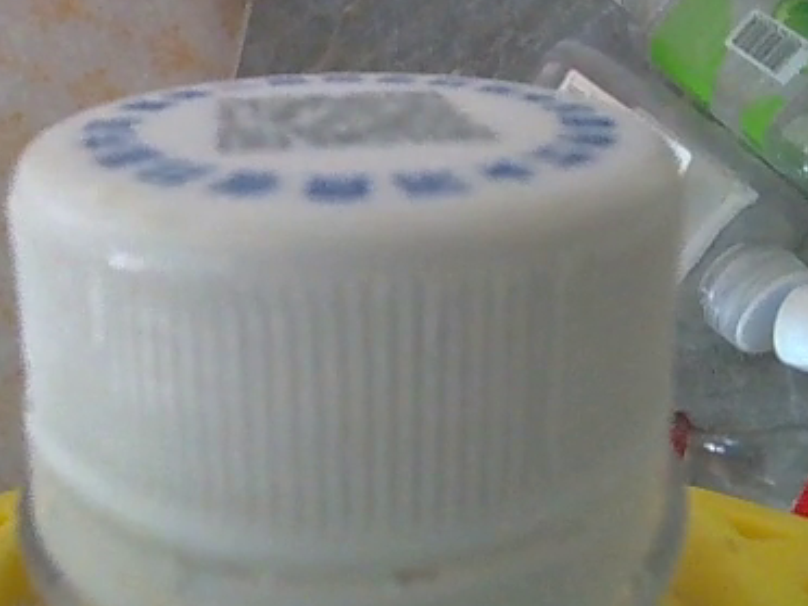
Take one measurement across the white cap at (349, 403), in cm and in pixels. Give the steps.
True size ≈ 4.8 cm
Edges: (24, 403), (670, 403)
Apparent size = 670 - 24 = 646 px
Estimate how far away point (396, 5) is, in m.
0.62
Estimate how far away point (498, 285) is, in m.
0.05
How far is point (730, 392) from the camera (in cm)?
35.1
